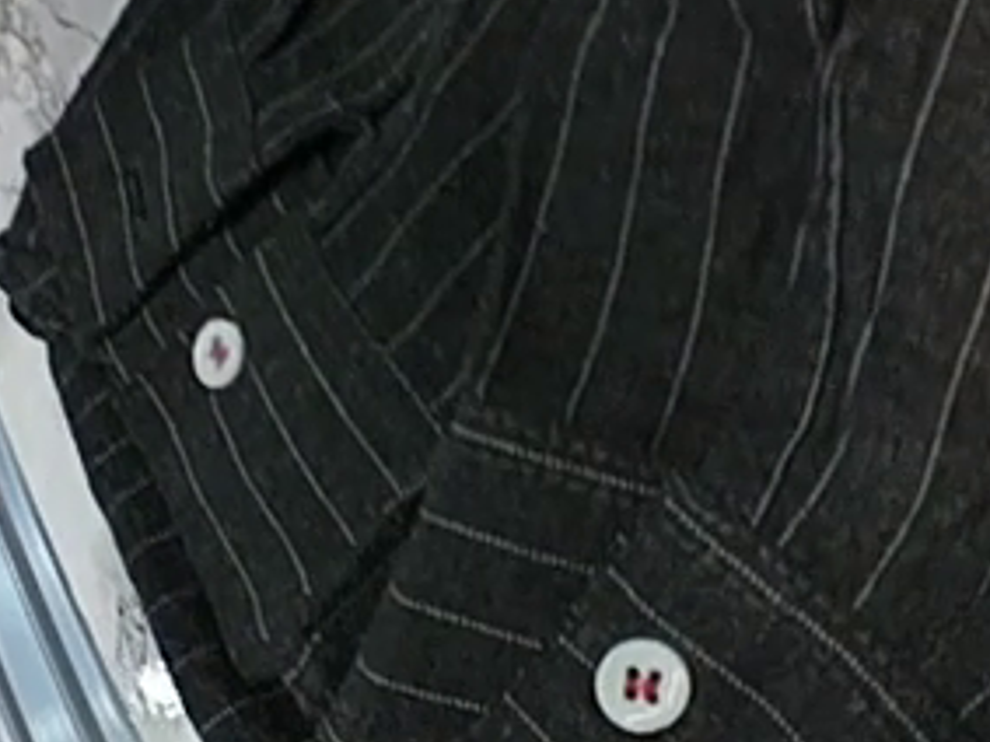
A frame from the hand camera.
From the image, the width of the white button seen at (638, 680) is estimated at 0.012 m.
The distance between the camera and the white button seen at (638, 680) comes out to 0.137 m.
